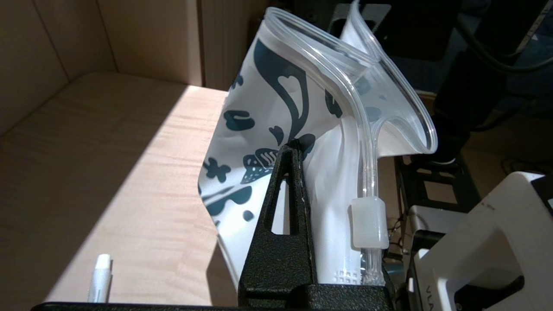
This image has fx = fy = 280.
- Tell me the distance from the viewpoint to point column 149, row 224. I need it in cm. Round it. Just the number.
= 25
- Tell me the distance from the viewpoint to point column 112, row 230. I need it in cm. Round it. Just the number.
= 24
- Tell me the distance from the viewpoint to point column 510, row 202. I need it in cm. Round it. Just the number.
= 28
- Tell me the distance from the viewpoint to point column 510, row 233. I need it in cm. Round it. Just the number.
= 27
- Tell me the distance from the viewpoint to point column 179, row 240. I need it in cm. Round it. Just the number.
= 24
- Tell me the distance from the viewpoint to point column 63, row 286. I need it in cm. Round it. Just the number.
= 21
